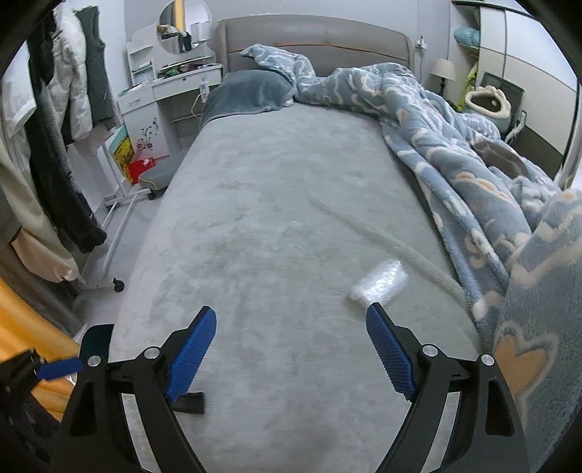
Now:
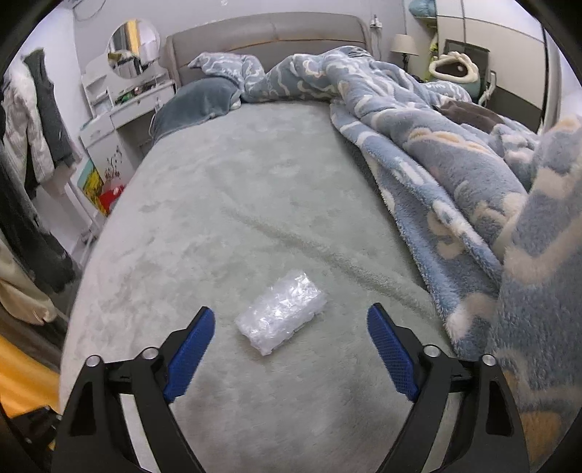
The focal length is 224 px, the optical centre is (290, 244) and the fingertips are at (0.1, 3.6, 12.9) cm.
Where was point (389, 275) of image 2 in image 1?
[440, 273]
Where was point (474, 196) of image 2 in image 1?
[497, 230]
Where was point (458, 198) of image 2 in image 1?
[487, 229]
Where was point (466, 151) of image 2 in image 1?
[497, 198]
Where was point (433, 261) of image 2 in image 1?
[467, 268]
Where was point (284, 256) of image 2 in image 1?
[370, 249]
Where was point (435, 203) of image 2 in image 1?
[473, 230]
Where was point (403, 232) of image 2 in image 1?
[447, 245]
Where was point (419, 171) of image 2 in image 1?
[463, 205]
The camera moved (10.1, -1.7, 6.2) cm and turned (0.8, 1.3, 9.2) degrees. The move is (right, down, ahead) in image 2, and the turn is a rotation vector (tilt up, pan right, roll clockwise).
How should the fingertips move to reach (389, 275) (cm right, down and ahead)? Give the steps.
In image 1: (440, 273)
Lens distortion: too large to triangulate
Estimated depth ≈ 17.1 cm
Right of the camera ≈ 8.1 cm
Down from the camera ≈ 2.5 cm
From the fingertips = (right, down, depth) - fingertips = (8.1, 2.5, 17.1) - (0.1, 3.6, 12.9) = (8.0, -1.1, 4.2) cm
Is that point where the fingertips would close? no
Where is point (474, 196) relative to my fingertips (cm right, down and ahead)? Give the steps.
In image 1: (497, 230)
Lens distortion: too large to triangulate
Estimated depth ≈ 13.7 cm
Right of the camera ≈ 15.4 cm
Down from the camera ≈ -4.1 cm
From the fingertips = (right, down, depth) - fingertips = (15.4, -4.1, 13.7) - (0.1, 3.6, 12.9) = (15.3, -7.7, 0.8) cm
Is that point where the fingertips would close? no
